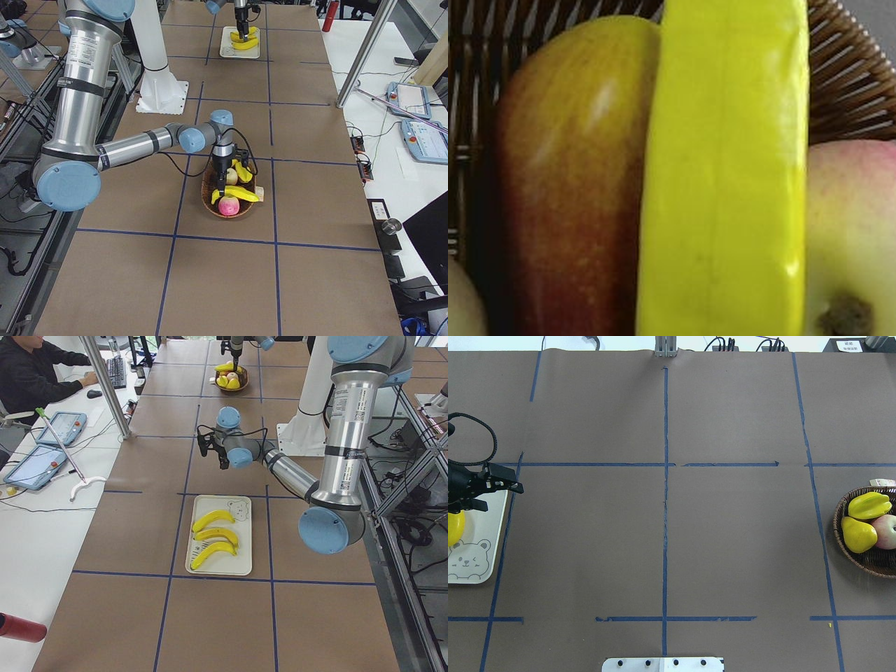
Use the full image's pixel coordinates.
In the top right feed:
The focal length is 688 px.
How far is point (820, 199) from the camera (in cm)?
16.5
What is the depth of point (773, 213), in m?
0.130
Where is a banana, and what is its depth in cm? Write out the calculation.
Pixel: (725, 197)
Opposite edges: (646, 156), (806, 160)
Apparent size = √((806 − 646)² + (160 − 156)²) = 160 px
Real size ≈ 3.2 cm
Depth = focal length × real size / apparent size = 688 × 3.2 / 160 = 13.8 cm
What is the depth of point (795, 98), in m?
0.139
